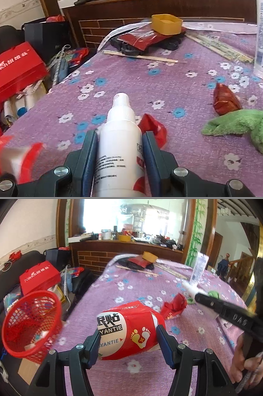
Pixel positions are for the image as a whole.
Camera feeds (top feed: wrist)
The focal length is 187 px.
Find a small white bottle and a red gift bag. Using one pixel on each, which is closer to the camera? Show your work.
Small white bottle: pixel (120, 163), depth ≈ 8.8 cm
Red gift bag: pixel (12, 72), depth ≈ 83.4 cm
Comparison: 8.8 < 83.4
Closer: small white bottle
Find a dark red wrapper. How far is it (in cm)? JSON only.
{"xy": [226, 102], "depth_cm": 19.4}
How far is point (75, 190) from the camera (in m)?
0.067
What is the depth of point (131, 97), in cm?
31.3
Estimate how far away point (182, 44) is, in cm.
44.1
